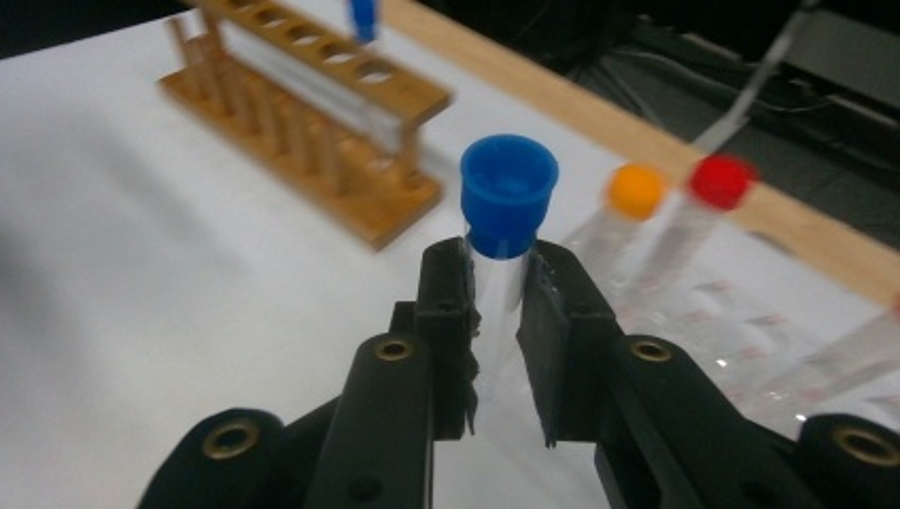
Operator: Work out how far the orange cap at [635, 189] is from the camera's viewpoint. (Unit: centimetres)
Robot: 16.7 centimetres.
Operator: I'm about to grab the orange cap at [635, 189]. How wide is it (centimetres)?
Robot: 2.0 centimetres.
